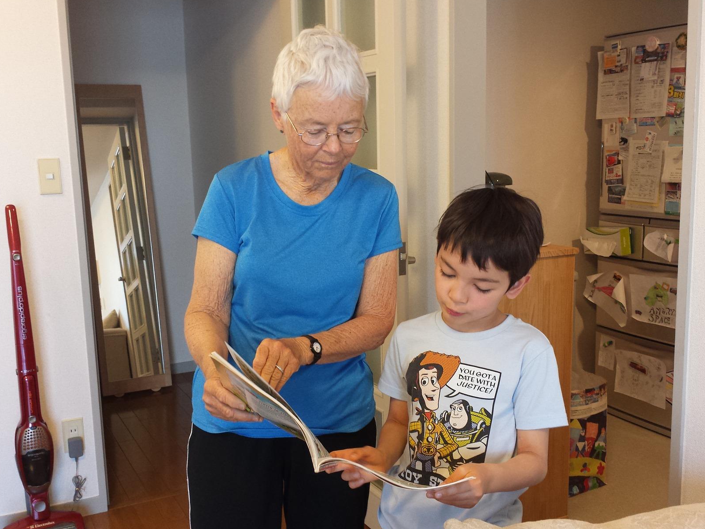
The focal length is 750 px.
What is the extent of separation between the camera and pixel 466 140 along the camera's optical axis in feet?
7.41

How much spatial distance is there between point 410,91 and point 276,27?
124cm

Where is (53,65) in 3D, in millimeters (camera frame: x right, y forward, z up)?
(-1048, 2659, 696)

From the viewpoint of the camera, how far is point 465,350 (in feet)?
4.07

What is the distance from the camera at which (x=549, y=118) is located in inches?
146

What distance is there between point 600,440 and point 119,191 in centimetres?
301

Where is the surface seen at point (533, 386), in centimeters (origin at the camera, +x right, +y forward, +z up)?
(29, 118, -19)

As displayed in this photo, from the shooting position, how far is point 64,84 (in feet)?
8.78

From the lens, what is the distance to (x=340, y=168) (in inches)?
50.8

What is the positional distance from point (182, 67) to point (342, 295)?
3791 millimetres

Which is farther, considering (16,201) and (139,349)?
(139,349)

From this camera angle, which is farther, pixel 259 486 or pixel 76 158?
pixel 76 158

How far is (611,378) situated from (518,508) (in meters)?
2.72

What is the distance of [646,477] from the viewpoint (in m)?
3.05

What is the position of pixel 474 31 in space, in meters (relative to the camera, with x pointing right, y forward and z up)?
(0.36, 2.22, 0.69)

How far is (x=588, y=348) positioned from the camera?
401 centimetres

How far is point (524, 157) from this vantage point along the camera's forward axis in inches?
143

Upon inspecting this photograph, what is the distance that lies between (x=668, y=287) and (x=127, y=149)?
3082mm

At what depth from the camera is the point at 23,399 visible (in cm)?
263

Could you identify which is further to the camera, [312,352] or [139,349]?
[139,349]

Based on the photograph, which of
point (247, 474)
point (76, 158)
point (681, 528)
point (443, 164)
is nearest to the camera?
point (681, 528)

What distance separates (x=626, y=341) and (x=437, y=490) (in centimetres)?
291

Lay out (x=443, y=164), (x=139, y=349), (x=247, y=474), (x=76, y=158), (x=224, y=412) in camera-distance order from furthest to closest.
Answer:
(x=139, y=349)
(x=76, y=158)
(x=443, y=164)
(x=247, y=474)
(x=224, y=412)
